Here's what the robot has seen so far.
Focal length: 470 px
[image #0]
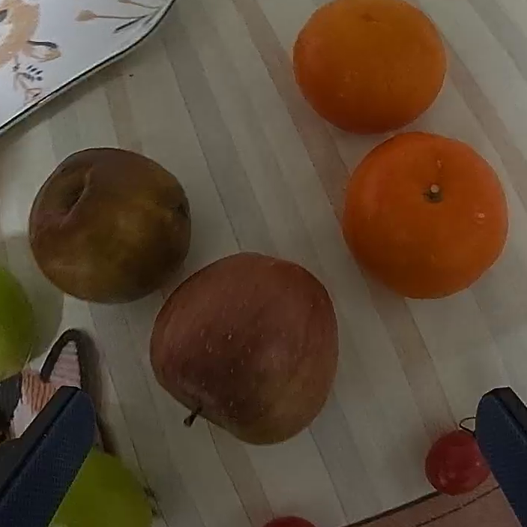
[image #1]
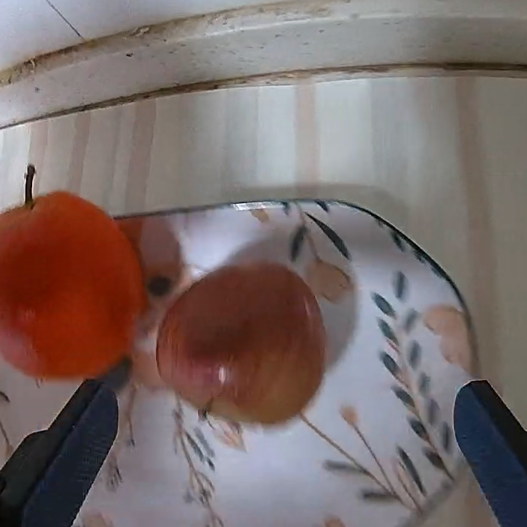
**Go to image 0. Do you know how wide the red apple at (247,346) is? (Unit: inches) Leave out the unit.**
2.5

